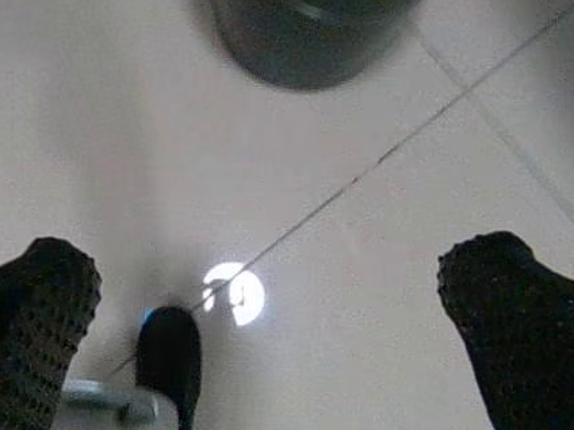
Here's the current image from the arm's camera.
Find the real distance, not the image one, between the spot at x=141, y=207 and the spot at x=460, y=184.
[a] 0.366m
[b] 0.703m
a
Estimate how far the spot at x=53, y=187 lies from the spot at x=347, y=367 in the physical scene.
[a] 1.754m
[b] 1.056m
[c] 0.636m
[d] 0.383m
d
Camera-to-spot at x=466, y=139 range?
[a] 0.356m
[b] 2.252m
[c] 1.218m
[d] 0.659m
d
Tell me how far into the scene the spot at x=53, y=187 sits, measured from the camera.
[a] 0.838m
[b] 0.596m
b
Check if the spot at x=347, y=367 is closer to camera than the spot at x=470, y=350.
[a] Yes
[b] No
b
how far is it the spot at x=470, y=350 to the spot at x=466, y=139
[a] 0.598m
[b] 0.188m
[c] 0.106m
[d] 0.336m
a
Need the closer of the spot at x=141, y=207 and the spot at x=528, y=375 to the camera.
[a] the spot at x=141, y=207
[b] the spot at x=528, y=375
b
